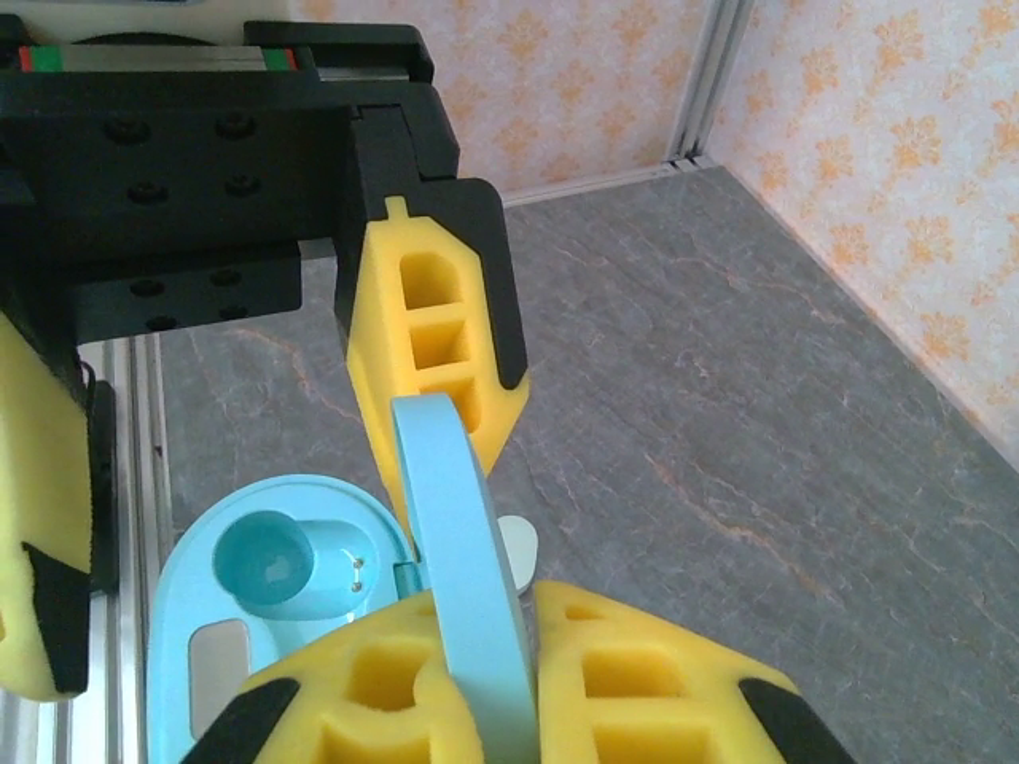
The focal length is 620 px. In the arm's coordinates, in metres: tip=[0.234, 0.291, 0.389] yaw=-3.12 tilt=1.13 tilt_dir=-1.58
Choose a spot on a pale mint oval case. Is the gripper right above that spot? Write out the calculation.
Pale mint oval case: pixel (298, 556)
Going straight down, the gripper lands at: (518, 610)
Error right in the picture ≈ -0.037 m
Error up in the picture ≈ 0.011 m
Picture right, in the arm's axes = (cos(yaw), sin(yaw)) = (cos(-3.12), sin(-3.12)) = (-1.000, -0.022)
Picture up, in the arm's axes = (-sin(yaw), cos(yaw)) = (0.022, -1.000)
Move = error right × picture right + error up × picture up = -0.037 × (-1.000, -0.022) + 0.011 × (0.022, -1.000) = (0.037, -0.010) m
Goal = tip + move = (0.234, 0.291) + (0.037, -0.010) = (0.271, 0.281) m
Length of the move = √(0.037² + (-0.010)²) = 0.038 m
Lined up (within 0.02 m)? 0.038 ≥ 0.02, so no
